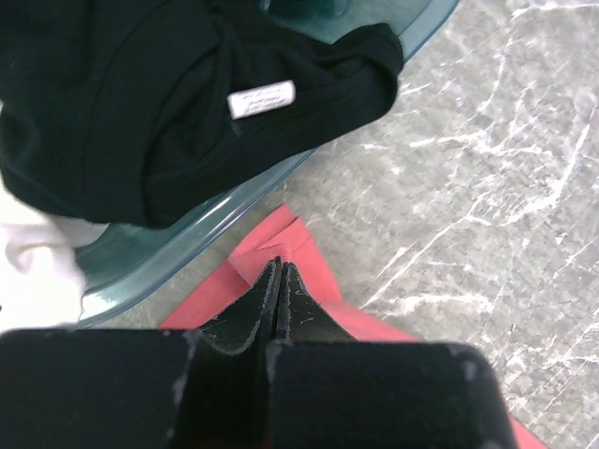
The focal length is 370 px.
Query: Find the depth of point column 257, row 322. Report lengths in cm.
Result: Somewhere near 9 centimetres.
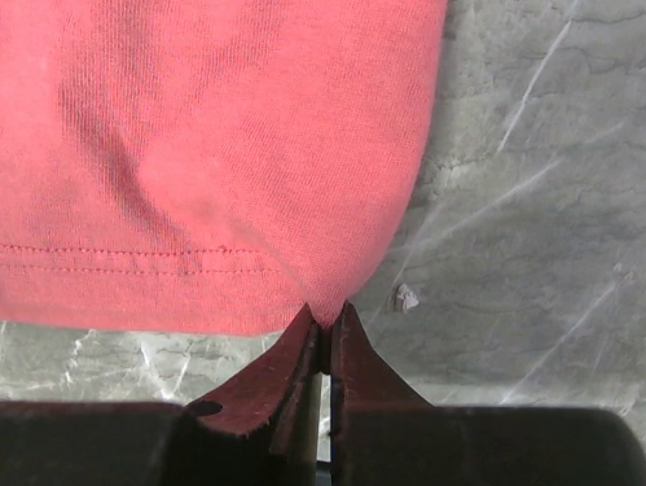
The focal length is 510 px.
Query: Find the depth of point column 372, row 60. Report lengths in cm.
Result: Somewhere near 11 centimetres.
